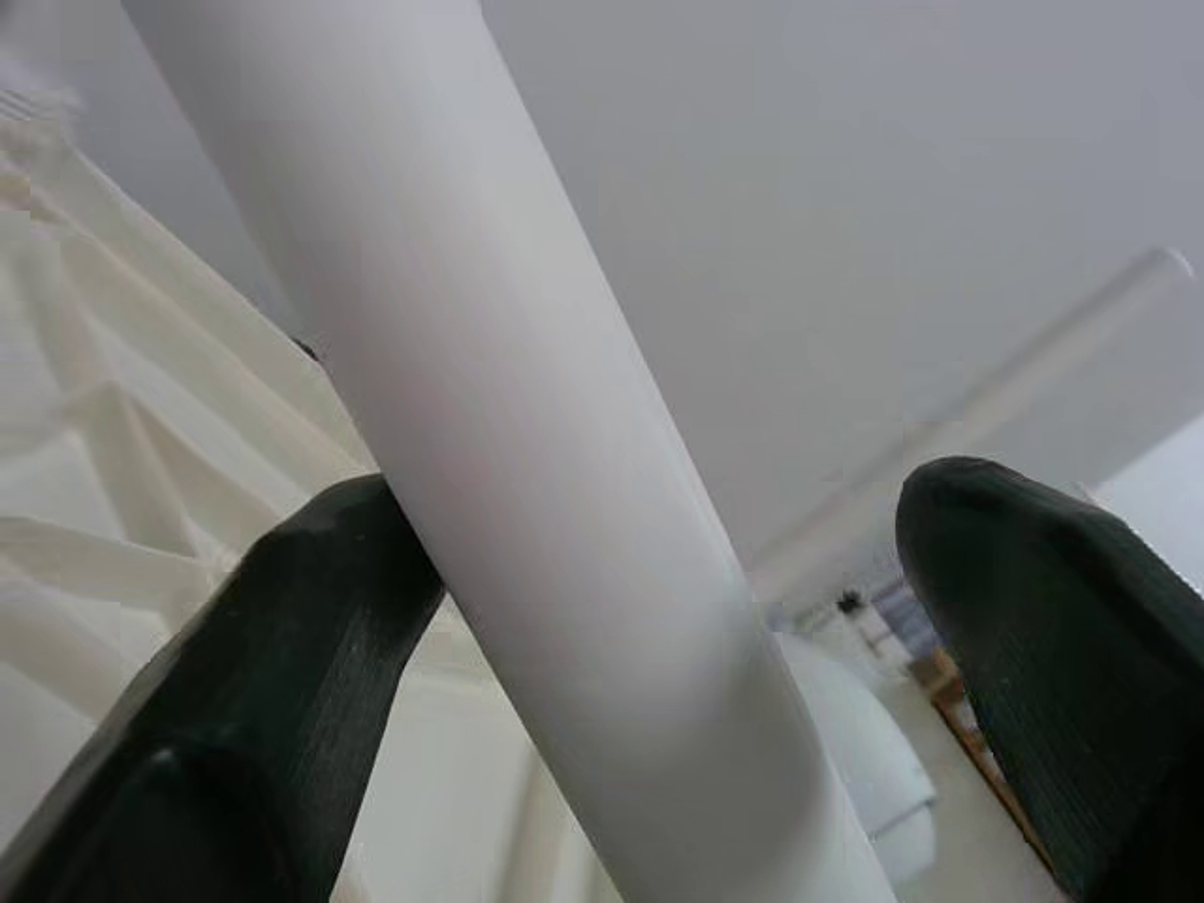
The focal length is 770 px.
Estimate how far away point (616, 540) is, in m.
0.075
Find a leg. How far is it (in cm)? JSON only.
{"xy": [544, 471], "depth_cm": 7.3}
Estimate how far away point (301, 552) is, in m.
0.071
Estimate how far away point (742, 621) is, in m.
0.081
